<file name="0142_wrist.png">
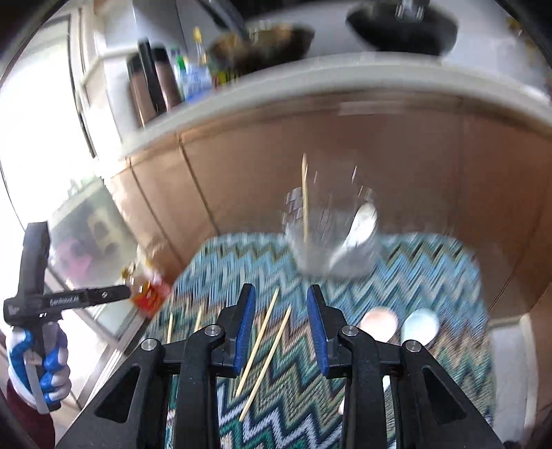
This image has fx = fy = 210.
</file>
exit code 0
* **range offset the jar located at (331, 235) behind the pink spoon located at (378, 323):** 73 millimetres.
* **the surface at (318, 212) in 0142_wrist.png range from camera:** 351 millimetres.
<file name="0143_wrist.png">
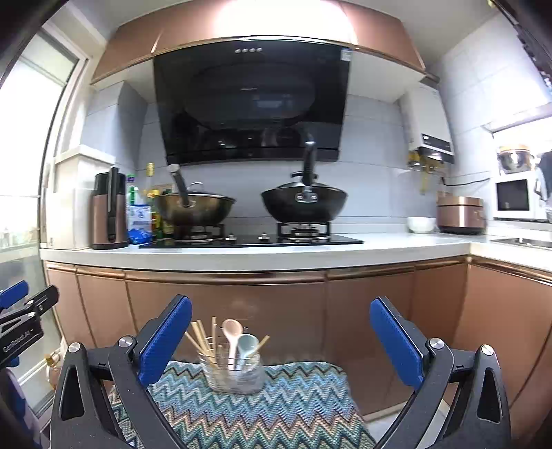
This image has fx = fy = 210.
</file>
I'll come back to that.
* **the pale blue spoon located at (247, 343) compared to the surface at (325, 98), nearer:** The pale blue spoon located at (247, 343).
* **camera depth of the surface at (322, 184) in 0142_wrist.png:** 377 millimetres.
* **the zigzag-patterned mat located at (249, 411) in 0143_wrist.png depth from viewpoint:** 347 millimetres.
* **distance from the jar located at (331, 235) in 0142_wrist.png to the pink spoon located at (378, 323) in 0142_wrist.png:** 147 millimetres.
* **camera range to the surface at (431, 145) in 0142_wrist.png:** 261 millimetres.
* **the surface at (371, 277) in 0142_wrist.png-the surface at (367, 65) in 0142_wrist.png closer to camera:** The surface at (367, 65) in 0142_wrist.png.
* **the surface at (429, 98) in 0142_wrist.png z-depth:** 213 millimetres.
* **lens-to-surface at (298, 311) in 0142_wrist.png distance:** 318 millimetres.
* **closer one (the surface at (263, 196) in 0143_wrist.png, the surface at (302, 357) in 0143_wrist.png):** The surface at (302, 357) in 0143_wrist.png.
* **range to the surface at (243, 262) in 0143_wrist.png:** 493 millimetres.
